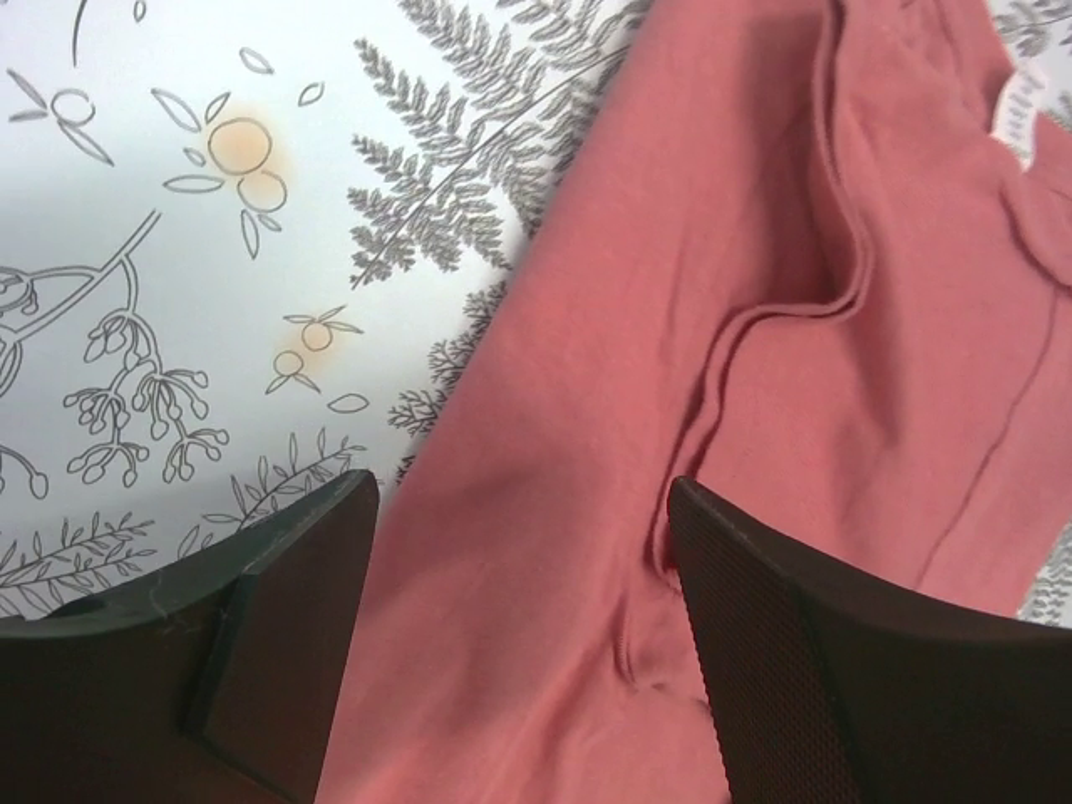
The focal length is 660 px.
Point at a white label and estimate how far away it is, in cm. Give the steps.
Position in the image: (1022, 96)
Edge pixels: (1011, 149), (1027, 61)
Size in the image = √((1027 - 1011)² + (149 - 61)²) = 89 px
True size ≈ 3.2 cm
Distance = focal length × true size / size in the image = 660 × 3.2 / 89 = 23.7 cm
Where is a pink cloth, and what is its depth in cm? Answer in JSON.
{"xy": [788, 297], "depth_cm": 20.2}
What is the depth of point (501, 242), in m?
0.167
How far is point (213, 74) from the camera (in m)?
0.135
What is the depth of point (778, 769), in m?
0.084
